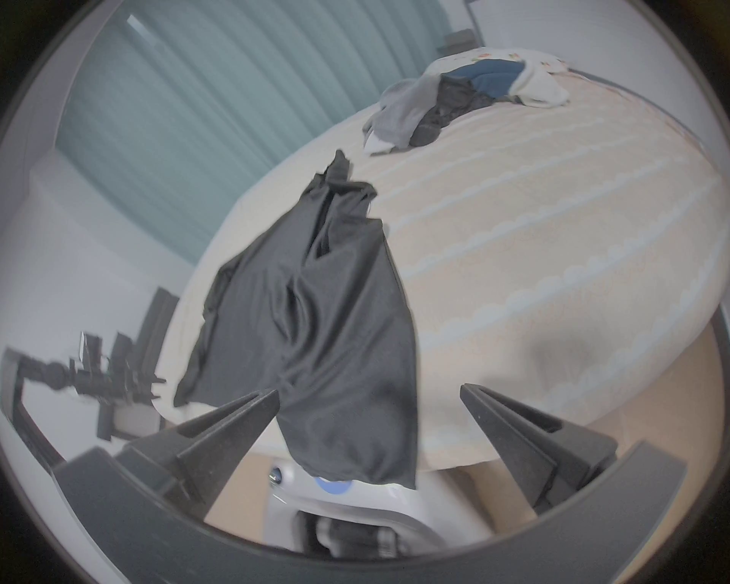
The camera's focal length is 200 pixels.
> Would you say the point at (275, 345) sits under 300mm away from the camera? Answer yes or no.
yes
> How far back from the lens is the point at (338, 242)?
around 256mm
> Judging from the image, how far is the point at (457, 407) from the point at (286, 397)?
around 166mm
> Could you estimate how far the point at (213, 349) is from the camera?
around 335mm
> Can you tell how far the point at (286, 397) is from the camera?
around 186mm
